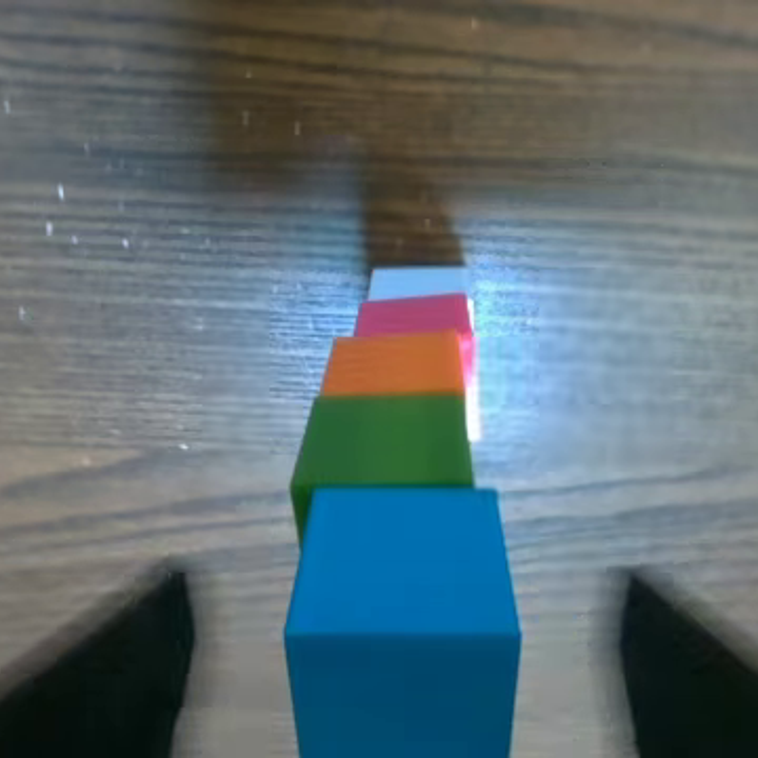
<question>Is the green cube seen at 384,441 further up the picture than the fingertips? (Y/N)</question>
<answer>Y</answer>
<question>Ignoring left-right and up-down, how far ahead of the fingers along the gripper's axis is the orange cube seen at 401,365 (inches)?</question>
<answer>1.5 in</answer>
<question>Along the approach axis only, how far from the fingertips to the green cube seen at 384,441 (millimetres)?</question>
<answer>16 mm</answer>
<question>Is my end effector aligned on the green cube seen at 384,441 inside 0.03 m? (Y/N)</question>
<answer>Y</answer>
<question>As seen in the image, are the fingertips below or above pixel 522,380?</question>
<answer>below</answer>
